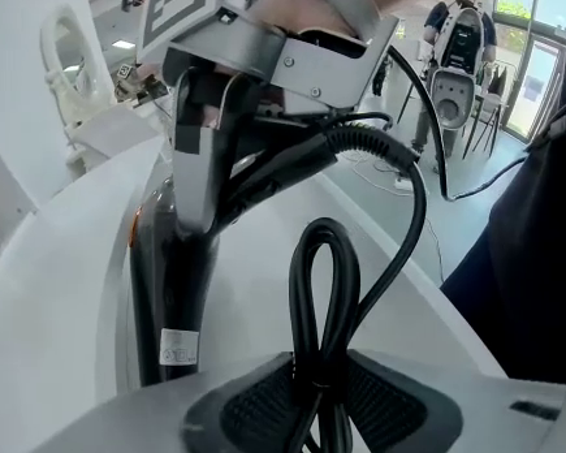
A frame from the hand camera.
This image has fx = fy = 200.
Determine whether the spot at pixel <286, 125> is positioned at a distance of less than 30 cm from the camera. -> yes
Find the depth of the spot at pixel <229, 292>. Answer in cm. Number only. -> 23.7
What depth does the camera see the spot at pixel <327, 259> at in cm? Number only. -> 23.5
